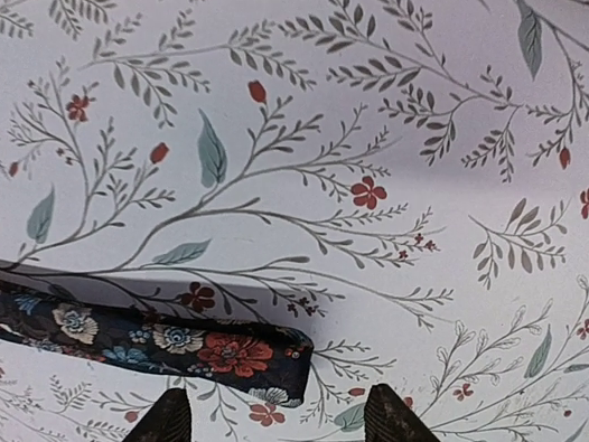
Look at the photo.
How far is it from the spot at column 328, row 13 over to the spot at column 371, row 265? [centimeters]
11.2 centimeters

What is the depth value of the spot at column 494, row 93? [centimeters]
15.3 centimeters

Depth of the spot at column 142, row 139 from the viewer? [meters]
0.156 meters

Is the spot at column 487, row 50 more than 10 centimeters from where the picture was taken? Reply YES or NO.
YES

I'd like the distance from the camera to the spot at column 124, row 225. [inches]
6.5 inches

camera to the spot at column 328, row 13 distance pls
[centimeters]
14.6 centimeters

